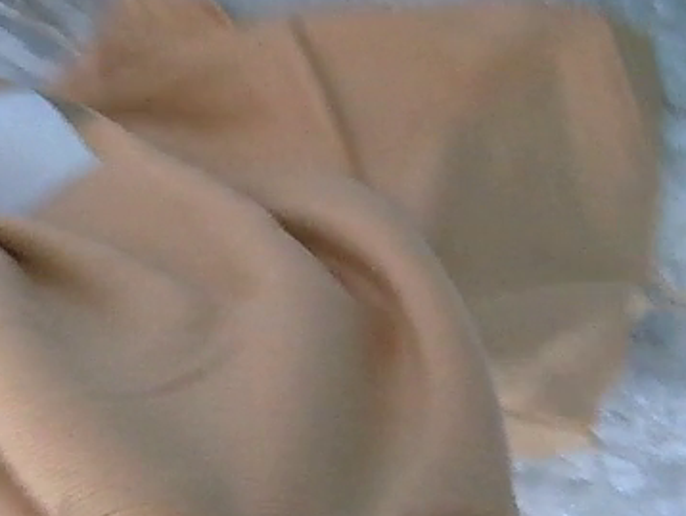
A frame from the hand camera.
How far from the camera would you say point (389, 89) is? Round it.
around 0.31 meters
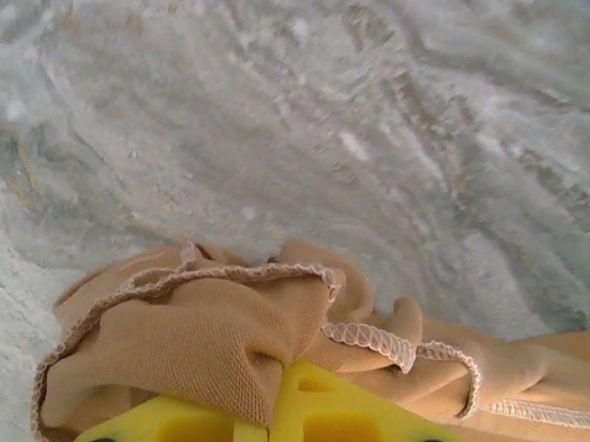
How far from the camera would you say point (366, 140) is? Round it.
around 0.42 meters
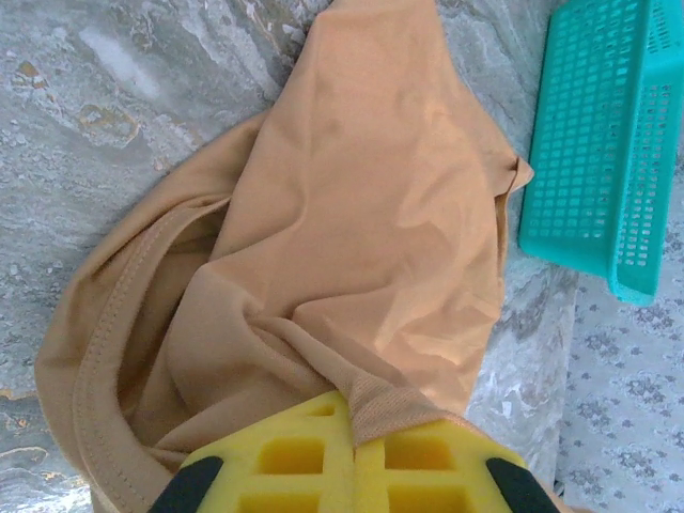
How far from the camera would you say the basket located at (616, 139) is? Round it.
around 0.39 meters
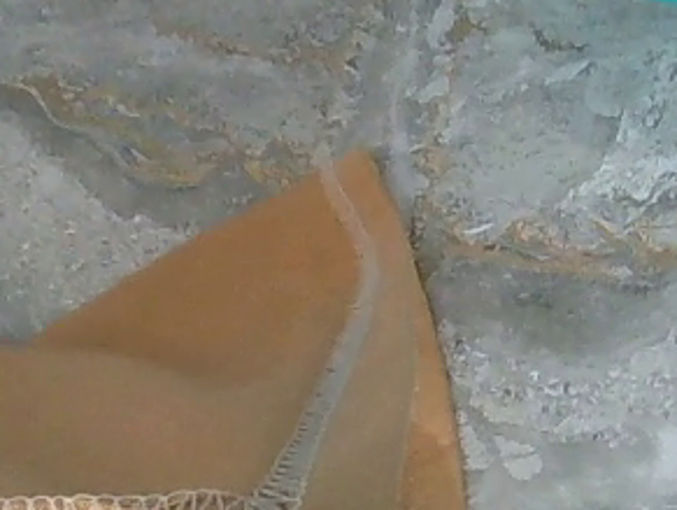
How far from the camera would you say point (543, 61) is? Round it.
around 0.30 meters
